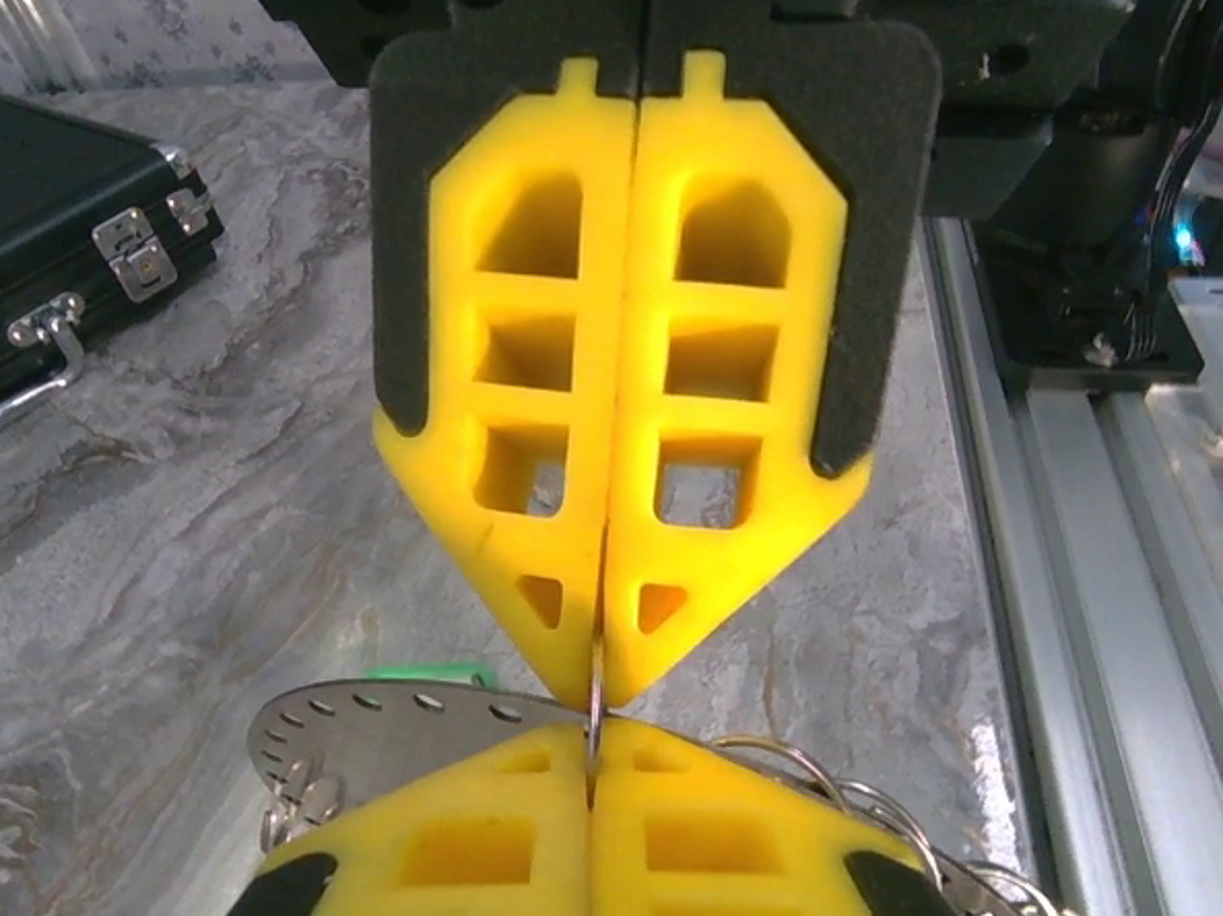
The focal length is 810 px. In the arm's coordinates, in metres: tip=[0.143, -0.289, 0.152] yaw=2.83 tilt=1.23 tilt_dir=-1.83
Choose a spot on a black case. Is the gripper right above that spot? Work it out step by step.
Black case: at (38, 211)
Going straight down, the gripper lands at: (584, 770)
Offset right in the image ≈ -0.260 m
Offset up in the image ≈ 0.299 m
Image right, in the arm's axes = (cos(yaw), sin(yaw)) = (cos(2.83), sin(2.83)) = (-0.952, 0.307)
Image up, in the arm's axes = (-sin(yaw), cos(yaw)) = (-0.307, -0.952)
Move = offset right * image right + offset up * image up = -0.260 * (-0.952, 0.307) + 0.299 * (-0.307, -0.952) = (0.156, -0.364) m
Goal = tip + move = (0.143, -0.289) + (0.156, -0.364) = (0.299, -0.653) m
Distance to move = sqrt(0.156^2 + (-0.364)^2) = 0.396 m
Lined up (within 0.02 m)? 0.396 >= 0.02, so no
